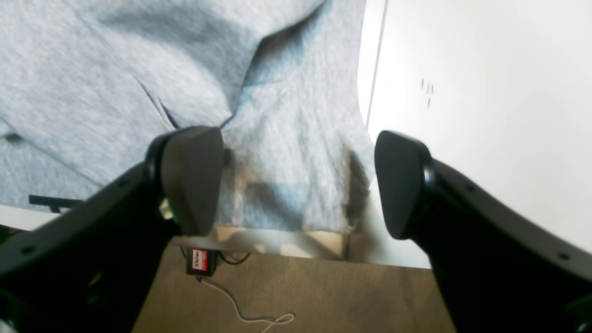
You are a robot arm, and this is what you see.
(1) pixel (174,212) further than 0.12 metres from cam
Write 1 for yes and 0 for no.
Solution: 0
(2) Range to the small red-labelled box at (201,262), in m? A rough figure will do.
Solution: Approximately 0.90 metres.
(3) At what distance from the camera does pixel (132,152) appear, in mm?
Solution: Around 143 millimetres.
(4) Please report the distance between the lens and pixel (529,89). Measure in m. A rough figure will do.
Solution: Pixel (529,89) sits about 0.16 metres away.
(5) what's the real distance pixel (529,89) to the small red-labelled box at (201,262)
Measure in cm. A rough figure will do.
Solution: Just about 97 centimetres.
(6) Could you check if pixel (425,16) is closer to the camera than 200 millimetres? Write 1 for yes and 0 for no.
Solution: 1
